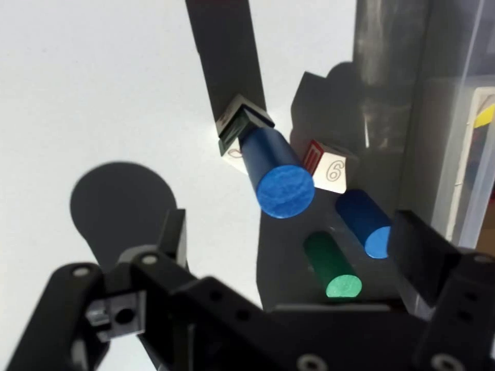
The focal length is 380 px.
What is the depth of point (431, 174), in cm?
27.0
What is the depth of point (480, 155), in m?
0.231
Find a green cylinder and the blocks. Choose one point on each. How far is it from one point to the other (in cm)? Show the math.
Green cylinder: at (332, 265), depth: about 30.5 cm
Blocks: at (236, 127), depth: about 24.8 cm
Difference across the image: about 13.0 cm
Depth difference = 30.5 - 24.8 = 5.7 cm
Straight-line distance = sqrt(difference across the image^2 + depth difference^2) = sqrt(13.0^2 + 5.7^2) = 14.2 cm
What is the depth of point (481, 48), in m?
0.212
